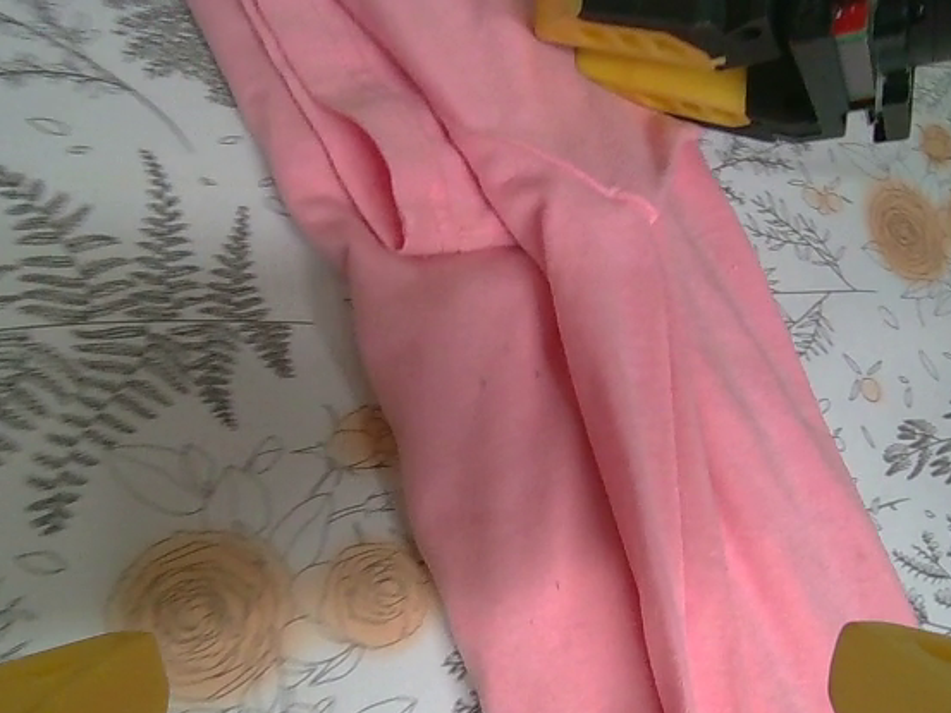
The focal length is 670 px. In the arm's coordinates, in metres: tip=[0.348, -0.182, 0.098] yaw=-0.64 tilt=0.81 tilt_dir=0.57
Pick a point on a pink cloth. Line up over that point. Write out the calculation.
Pink cloth: at (616, 430)
Where the gripper would land: (381, 641)
Offset right in the image ≈ 0.056 m
Offset up in the image ≈ 0.053 m
Image right, in the arm's axes = (cos(yaw), sin(yaw)) = (cos(-0.64), sin(-0.64)) = (0.802, -0.597)
Image up, in the arm's axes = (-sin(yaw), cos(yaw)) = (0.597, 0.802)
Move = offset right × image right + offset up × image up = 0.056 × (0.802, -0.597) + 0.053 × (0.597, 0.802) = (0.077, 0.009) m
New position = tip + move = (0.348, -0.182) + (0.077, 0.009) = (0.425, -0.173) m
Distance to move = √(0.077² + 0.009²) = 0.078 m
Already lined up (within 0.02 m)? 0.078 ≥ 0.02, so no
